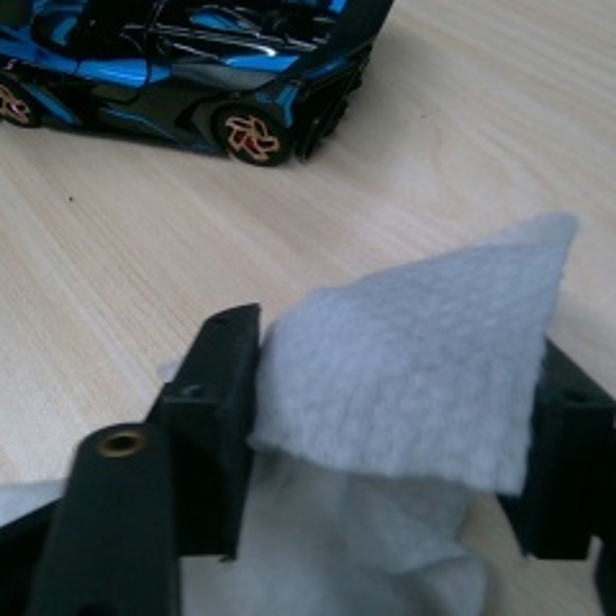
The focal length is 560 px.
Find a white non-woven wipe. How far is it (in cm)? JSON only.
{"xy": [396, 378], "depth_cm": 8.1}
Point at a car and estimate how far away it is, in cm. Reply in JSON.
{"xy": [214, 75], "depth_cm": 15.2}
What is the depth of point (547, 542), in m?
0.074
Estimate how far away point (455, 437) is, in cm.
7.5
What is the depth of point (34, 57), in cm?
17.0
